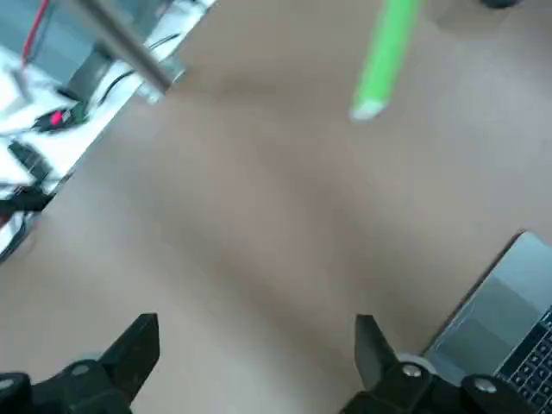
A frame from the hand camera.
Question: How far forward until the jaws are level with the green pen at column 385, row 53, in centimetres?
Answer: around 8.7 cm

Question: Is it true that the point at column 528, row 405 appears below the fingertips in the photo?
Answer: yes

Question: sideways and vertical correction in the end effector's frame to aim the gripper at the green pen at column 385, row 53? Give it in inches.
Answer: right by 3.1 in, then up by 5.8 in

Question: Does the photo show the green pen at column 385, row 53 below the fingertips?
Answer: no

